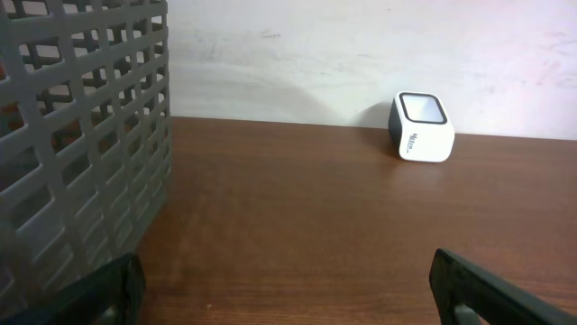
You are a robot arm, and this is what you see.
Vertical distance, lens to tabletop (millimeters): 248
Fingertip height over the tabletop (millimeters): 170
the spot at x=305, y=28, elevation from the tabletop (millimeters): 188
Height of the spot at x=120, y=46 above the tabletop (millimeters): 205
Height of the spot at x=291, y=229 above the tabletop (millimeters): 0
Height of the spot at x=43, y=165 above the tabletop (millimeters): 161
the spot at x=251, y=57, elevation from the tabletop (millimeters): 129
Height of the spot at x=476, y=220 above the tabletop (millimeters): 0
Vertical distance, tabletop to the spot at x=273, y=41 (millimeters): 160
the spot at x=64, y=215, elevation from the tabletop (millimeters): 124
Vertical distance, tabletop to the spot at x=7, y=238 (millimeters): 140
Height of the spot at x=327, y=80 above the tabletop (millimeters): 95
